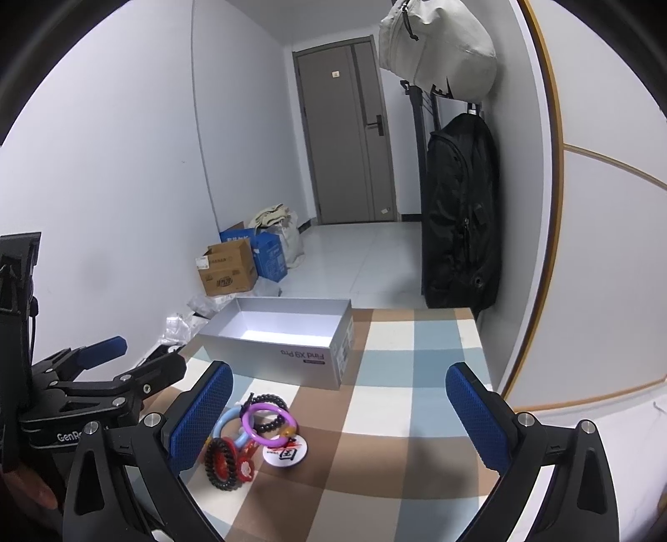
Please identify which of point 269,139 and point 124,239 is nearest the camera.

point 124,239

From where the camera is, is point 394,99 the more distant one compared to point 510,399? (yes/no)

yes

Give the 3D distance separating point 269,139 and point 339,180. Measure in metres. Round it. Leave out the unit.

0.9

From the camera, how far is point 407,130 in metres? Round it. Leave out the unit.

2.0

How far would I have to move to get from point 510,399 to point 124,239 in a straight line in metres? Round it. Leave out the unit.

1.4

